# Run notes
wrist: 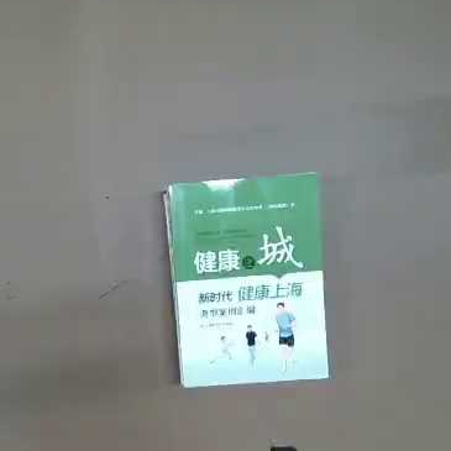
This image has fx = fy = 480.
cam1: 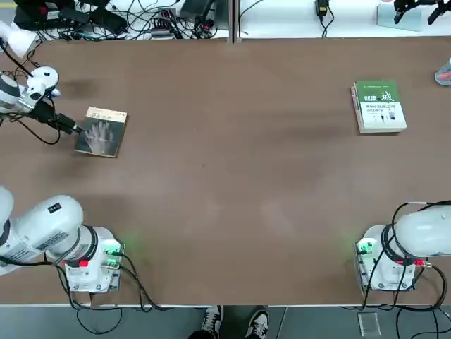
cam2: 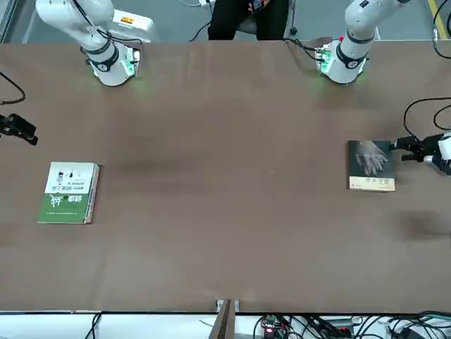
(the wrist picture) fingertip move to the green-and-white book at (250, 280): 11.2 centimeters right, then 0.9 centimeters up, then 40.7 centimeters forward
